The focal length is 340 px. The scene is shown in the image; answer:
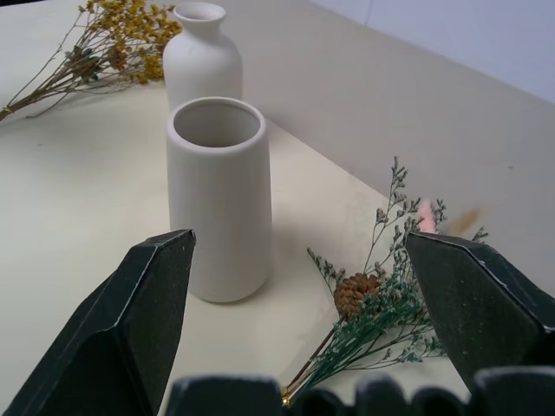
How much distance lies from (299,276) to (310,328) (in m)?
0.04

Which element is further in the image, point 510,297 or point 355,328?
point 355,328

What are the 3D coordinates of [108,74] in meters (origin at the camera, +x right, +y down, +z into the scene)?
(-0.228, -0.184, 0.473)

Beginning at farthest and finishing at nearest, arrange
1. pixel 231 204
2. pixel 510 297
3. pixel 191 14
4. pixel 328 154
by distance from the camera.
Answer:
pixel 328 154
pixel 191 14
pixel 231 204
pixel 510 297

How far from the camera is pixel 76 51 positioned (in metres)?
0.44

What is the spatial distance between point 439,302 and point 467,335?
1.1cm

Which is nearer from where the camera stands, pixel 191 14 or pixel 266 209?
pixel 266 209

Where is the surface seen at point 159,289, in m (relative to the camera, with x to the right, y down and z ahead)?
(-0.024, 0.018, 0.072)

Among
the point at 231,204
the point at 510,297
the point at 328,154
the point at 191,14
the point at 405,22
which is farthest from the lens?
the point at 405,22

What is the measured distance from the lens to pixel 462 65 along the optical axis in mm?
608

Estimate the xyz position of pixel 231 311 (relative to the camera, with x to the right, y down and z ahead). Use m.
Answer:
(-0.031, 0.078, 0.257)

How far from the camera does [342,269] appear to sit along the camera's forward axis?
0.29 metres

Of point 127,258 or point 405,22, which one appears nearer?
point 127,258

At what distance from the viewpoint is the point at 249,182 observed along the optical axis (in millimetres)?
196

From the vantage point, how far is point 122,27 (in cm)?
44.7

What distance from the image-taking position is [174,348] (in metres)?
0.08

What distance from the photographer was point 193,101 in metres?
0.21

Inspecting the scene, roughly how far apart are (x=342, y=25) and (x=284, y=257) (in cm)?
61.1

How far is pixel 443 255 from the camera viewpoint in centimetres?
8.3

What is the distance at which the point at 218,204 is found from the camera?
0.20 m

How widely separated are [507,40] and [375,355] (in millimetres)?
561

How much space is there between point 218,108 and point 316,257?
6.07 inches

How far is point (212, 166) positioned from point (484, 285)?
14.0 centimetres
